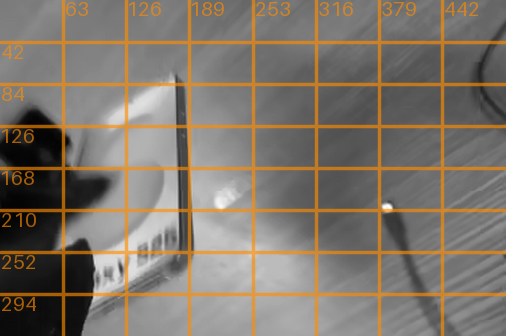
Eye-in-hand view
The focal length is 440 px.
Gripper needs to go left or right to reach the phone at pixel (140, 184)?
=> left
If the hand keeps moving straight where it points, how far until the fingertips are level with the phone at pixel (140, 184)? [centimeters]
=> 10.1
